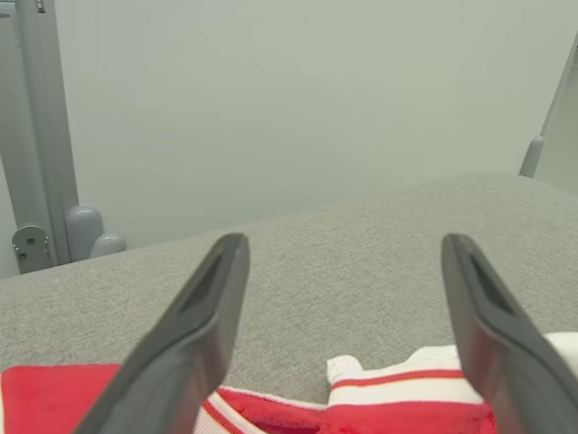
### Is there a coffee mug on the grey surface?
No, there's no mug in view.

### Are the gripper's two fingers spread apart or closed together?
They're spread apart.

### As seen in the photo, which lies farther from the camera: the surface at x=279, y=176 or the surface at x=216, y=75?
surface at x=279, y=176

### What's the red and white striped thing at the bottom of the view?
Some fabric, maybe clothing

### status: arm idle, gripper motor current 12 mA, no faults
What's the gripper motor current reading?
12 mA

